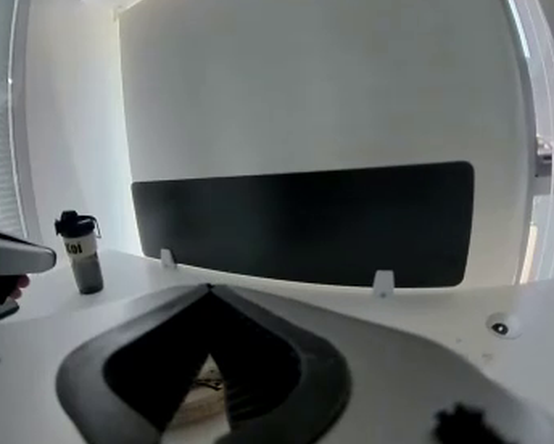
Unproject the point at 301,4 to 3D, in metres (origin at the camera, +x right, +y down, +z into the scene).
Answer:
(0.101, -0.555, 0.492)

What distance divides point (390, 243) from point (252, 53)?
0.57 m

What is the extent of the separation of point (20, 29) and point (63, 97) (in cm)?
27.8

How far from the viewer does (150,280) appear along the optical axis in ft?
1.89

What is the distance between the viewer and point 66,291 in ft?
1.58

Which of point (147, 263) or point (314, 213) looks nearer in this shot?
point (314, 213)

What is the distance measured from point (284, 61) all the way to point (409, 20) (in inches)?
13.21

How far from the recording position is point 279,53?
54.8 centimetres

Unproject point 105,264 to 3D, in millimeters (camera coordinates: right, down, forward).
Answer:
(-513, 157, 642)

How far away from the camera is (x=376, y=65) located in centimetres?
50.9

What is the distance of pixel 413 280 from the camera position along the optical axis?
475mm

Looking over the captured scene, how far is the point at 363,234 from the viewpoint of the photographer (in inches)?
18.55

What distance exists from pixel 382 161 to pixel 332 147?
4.89 inches

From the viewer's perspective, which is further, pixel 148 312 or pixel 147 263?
pixel 147 263

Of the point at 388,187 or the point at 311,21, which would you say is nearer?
the point at 388,187

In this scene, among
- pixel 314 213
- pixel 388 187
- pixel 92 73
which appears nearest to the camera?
pixel 388 187

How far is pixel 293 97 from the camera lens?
577 mm

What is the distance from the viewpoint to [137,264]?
25.70 inches

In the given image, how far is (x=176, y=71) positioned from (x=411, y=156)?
2.348 feet

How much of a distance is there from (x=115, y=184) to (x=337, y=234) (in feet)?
2.53

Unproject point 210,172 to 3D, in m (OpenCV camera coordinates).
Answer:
(-0.197, -0.144, 0.698)

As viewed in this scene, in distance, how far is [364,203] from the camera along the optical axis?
1.482ft

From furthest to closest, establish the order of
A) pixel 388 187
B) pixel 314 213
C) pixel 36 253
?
pixel 314 213, pixel 388 187, pixel 36 253
